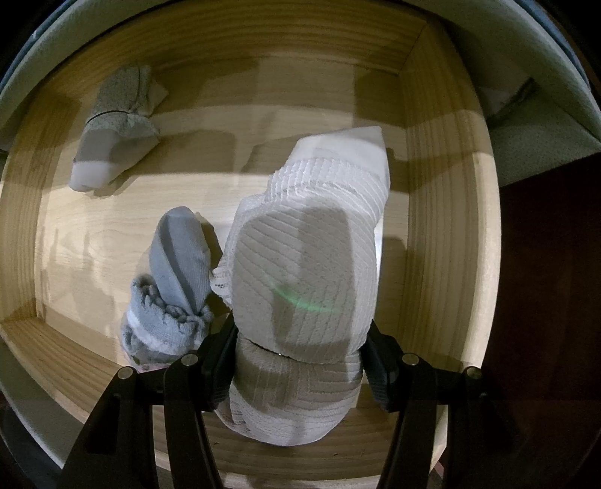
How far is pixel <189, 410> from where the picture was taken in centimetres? 5.1 centimeters
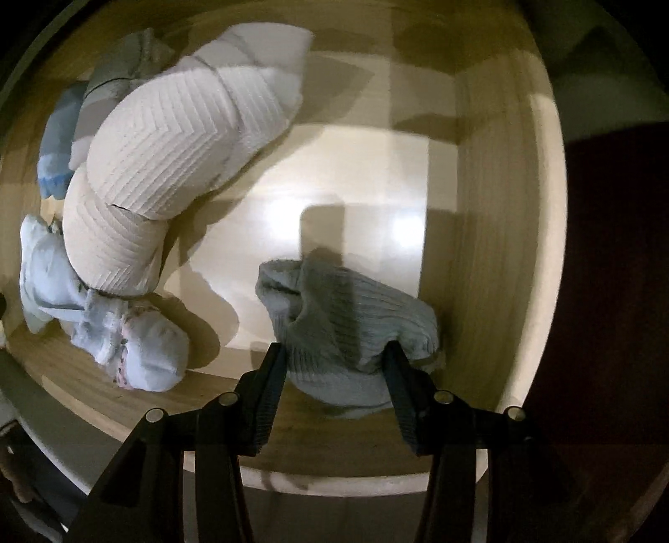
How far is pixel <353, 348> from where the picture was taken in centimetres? 11.6 centimeters
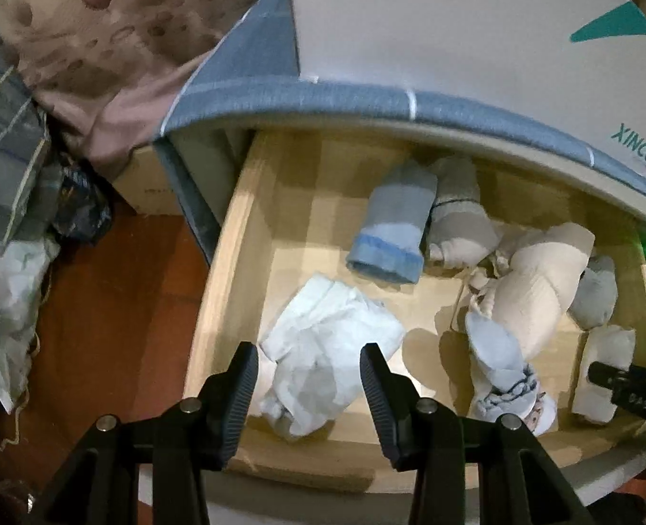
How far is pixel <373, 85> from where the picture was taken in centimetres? 13.6 centimeters
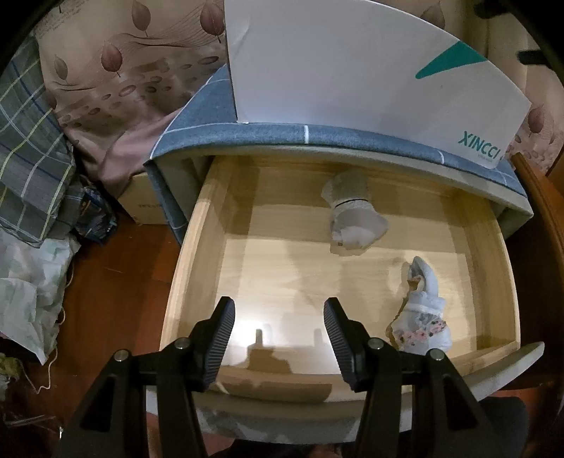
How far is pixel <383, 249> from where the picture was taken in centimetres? 27.5 centimeters
